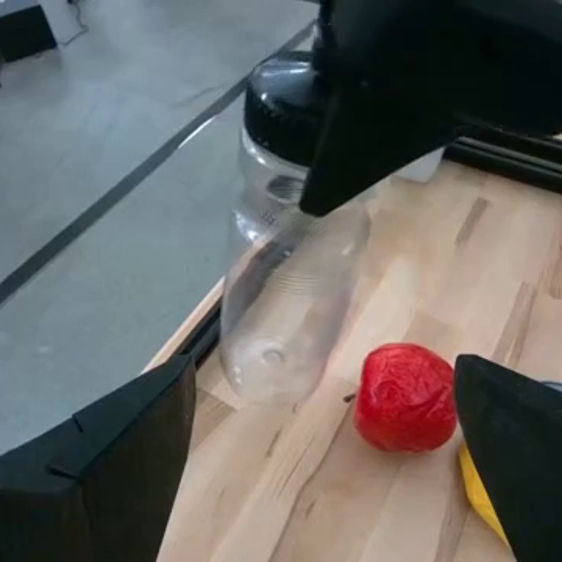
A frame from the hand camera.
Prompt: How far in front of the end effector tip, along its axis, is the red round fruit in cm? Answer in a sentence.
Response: In the gripper's forward direction, the gap from the tips to the red round fruit measures 19.5 cm.

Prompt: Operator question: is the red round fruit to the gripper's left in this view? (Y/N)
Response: N.

